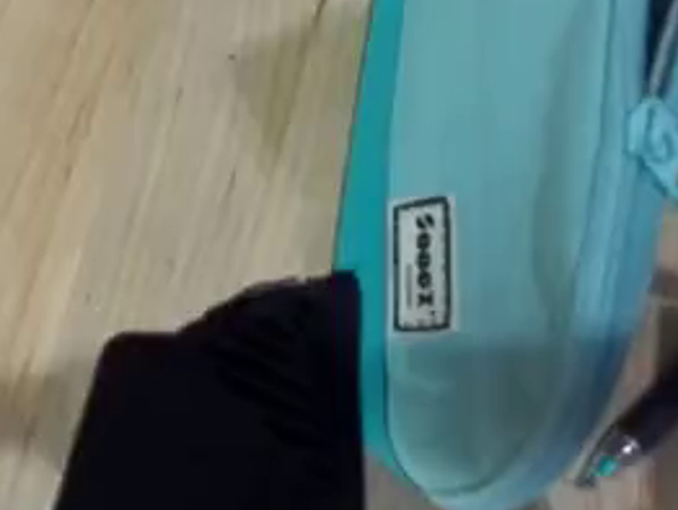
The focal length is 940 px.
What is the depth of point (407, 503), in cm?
25.6
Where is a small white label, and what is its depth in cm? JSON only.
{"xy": [420, 218], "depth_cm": 23.1}
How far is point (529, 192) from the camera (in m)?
0.202
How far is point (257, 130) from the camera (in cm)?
28.1
